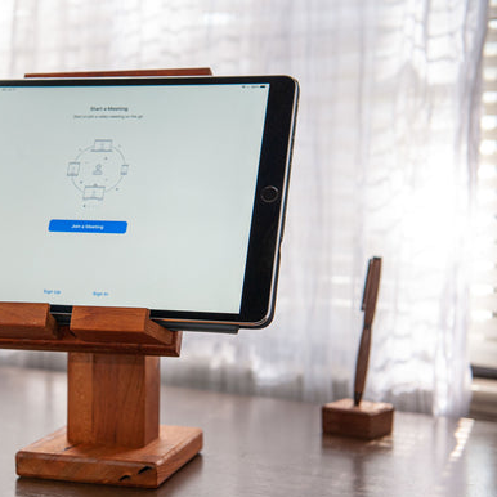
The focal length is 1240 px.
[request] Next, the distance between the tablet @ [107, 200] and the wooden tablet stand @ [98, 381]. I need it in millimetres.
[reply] 125
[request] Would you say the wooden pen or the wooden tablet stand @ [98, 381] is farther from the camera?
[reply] wooden pen
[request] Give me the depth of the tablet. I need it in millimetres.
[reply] 827
